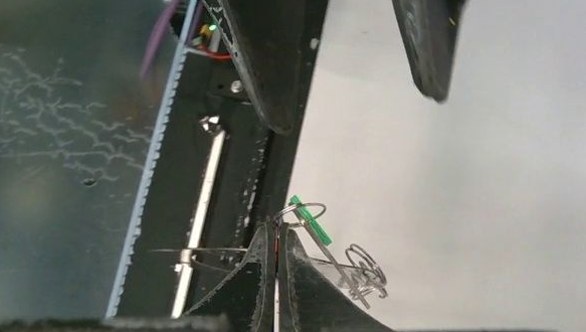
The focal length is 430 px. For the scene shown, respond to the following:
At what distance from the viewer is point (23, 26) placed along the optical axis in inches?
20.50

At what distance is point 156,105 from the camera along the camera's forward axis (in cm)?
50.3

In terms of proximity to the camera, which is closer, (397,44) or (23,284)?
(23,284)

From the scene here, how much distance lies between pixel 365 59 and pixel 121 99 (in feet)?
0.95

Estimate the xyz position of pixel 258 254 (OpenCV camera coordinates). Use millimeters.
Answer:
(-9, 23, 113)

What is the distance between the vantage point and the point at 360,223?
19.02 inches

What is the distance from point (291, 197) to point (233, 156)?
81 mm

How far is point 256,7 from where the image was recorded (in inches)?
5.80

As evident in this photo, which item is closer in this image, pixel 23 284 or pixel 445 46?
pixel 445 46

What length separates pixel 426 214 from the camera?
1.595 ft

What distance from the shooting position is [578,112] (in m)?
0.51

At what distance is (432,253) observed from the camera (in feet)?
1.57

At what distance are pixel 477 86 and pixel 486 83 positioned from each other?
12 mm

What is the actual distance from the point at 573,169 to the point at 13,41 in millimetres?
675

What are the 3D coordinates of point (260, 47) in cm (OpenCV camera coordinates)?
(-1.1, -3.9, 14.7)

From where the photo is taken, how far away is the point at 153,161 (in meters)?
0.49

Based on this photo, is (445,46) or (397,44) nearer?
(445,46)

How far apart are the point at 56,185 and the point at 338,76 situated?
0.35 metres

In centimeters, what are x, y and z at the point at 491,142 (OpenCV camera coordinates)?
(22.8, -2.7, 50.5)

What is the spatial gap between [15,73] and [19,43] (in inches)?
1.51

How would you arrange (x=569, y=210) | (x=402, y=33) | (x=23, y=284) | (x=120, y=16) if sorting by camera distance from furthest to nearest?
1. (x=120, y=16)
2. (x=569, y=210)
3. (x=23, y=284)
4. (x=402, y=33)

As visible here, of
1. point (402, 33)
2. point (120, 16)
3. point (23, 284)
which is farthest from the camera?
point (120, 16)

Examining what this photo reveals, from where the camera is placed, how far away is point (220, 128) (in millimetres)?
498
